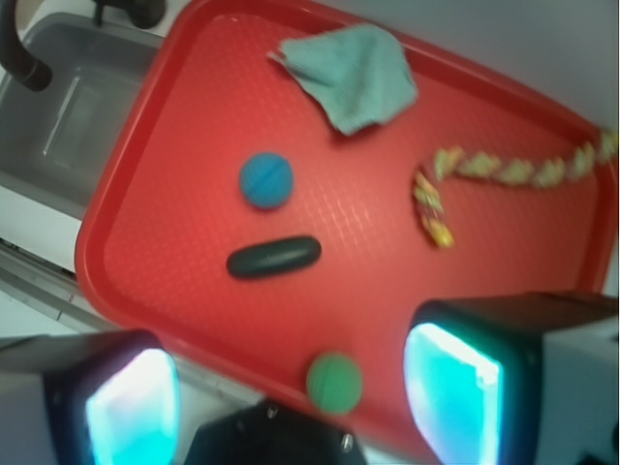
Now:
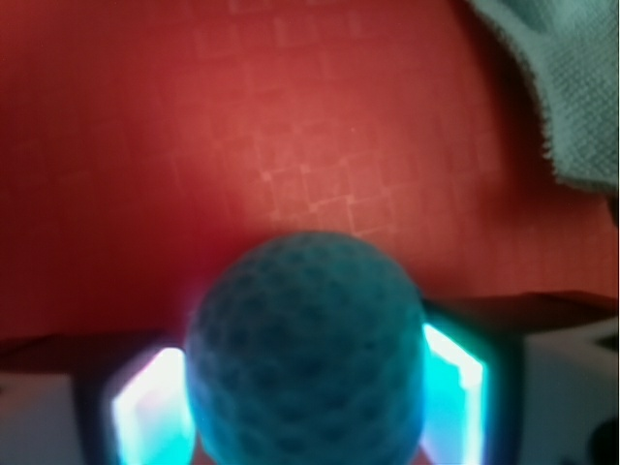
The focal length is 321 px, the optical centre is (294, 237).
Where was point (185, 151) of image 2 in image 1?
[239, 148]
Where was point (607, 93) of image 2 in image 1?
[348, 100]
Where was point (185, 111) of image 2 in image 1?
[237, 138]
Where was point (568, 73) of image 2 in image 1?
[339, 98]
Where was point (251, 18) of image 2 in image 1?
[249, 112]
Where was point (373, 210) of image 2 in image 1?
[290, 152]
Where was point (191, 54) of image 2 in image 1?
[236, 124]
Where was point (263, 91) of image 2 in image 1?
[255, 129]
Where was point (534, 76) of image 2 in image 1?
[323, 105]
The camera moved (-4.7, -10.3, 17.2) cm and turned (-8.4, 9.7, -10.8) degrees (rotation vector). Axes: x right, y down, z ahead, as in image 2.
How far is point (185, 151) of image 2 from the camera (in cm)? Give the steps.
Same point in image 1: (239, 148)
Lens distortion: small
Without the rotation = (239, 148) rotated by (8.4, -9.7, 10.8) degrees = (201, 75)
Parallax in y = 75 - 151 = -76 px
Pixels from centre = 75 - 237 = -162 px
Depth = (focal length × move down - pixels from centre × move ahead) / parallax = (321 × (-10.3) - (-162) × 17.2) / (-76) = (-3306.3 - (-2786.4)) / (-76) = -519.9 / (-76) = 6.8 cm
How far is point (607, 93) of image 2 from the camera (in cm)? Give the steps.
Same point in image 1: (348, 100)
Lens distortion: too large to triangulate
Depth by eye ≈ 6.3 cm
